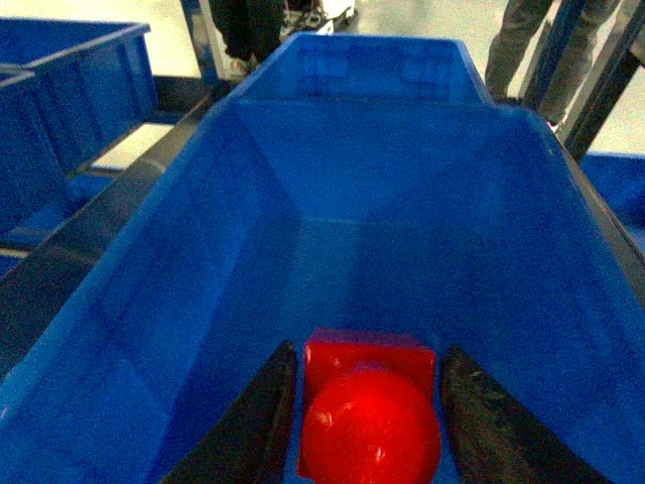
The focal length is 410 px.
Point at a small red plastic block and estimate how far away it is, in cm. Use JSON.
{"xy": [370, 426], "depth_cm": 7.5}
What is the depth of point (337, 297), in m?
0.445
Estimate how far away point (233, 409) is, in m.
0.077
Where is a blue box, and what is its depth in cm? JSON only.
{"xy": [95, 93], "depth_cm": 72.3}
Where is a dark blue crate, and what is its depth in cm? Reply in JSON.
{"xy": [314, 66], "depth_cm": 82.2}
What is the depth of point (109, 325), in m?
0.249
